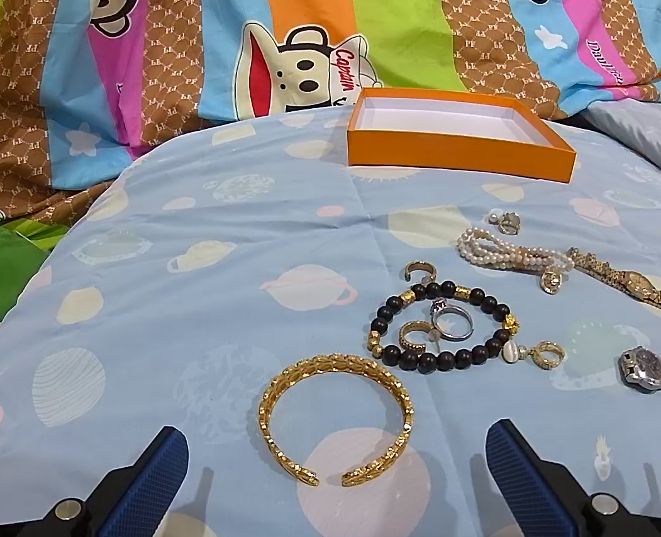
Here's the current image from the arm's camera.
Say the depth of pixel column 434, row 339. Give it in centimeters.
17.0
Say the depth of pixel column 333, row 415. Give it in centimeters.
14.4
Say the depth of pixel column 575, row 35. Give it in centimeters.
52.2
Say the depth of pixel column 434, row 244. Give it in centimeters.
22.9
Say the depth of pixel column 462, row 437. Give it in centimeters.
13.0
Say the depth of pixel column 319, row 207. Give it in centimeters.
27.2
